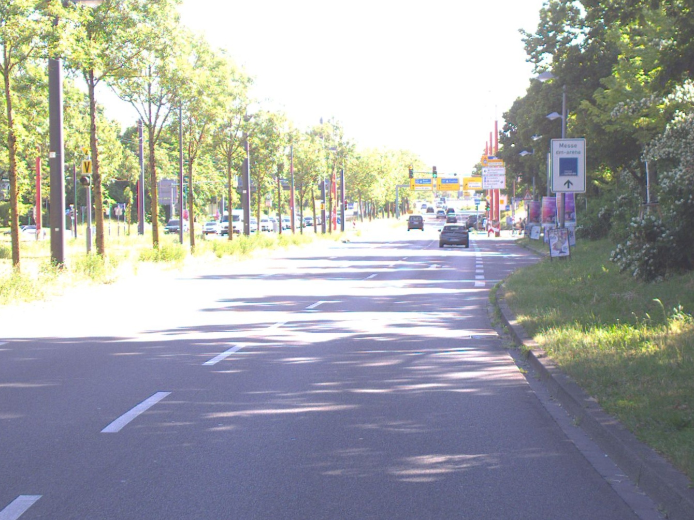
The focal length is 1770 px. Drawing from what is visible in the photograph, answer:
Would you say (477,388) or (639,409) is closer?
(639,409)

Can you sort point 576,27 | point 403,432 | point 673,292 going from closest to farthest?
1. point 403,432
2. point 673,292
3. point 576,27

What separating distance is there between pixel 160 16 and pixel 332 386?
89.1 feet

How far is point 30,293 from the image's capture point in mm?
28856

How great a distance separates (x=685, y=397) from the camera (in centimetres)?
1362

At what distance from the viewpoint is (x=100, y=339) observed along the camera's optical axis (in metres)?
22.7

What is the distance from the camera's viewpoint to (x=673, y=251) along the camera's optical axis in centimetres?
3279

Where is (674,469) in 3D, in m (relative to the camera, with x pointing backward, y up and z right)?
(-10.13, -1.19, 1.86)

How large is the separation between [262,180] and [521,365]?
2325 inches

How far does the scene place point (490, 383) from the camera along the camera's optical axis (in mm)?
16874

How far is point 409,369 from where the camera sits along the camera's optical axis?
18376 mm

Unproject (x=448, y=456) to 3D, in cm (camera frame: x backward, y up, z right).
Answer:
(-1167, -128, 66)

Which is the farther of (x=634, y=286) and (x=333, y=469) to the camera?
(x=634, y=286)

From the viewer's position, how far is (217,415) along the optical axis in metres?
14.0

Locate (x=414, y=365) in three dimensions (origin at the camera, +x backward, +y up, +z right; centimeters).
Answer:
(-1887, -111, 72)

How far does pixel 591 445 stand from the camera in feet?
40.4

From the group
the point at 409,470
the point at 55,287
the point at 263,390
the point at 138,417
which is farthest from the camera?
the point at 55,287

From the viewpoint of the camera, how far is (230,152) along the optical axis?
241 feet

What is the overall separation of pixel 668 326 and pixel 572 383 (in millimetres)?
7038

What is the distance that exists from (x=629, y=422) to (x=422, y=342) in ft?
32.9

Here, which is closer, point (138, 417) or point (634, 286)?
point (138, 417)

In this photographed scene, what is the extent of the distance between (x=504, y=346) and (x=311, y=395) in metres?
6.17

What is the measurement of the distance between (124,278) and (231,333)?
1524 cm
